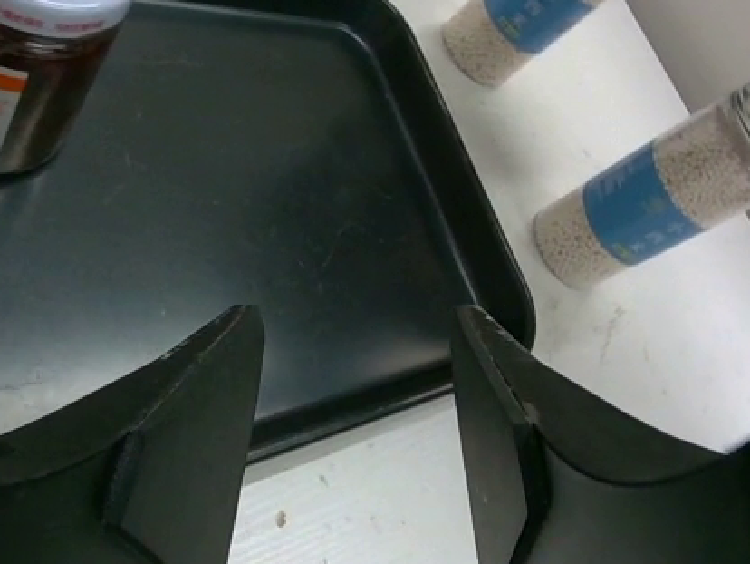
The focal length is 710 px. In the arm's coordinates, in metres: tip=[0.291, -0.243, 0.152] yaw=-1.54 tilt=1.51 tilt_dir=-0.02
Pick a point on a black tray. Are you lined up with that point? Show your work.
Black tray: at (267, 155)
Spot straight below the gripper: (132, 479)
Offset right in the image ≈ 0.033 m
Offset up in the image ≈ 0.159 m
Image right, in the arm's axes = (cos(yaw), sin(yaw)) = (cos(-1.54), sin(-1.54)) = (0.031, -1.000)
Image up, in the arm's axes = (-sin(yaw), cos(yaw)) = (1.000, 0.031)
Move = offset right × image right + offset up × image up = 0.033 × (0.031, -1.000) + 0.159 × (1.000, 0.031) = (0.160, -0.028) m
New position = tip + move = (0.291, -0.243) + (0.160, -0.028) = (0.451, -0.271) m
Length of the move = √(0.160² + (-0.028)²) = 0.162 m
Lined up (within 0.02 m)? 0.162 ≥ 0.02, so no
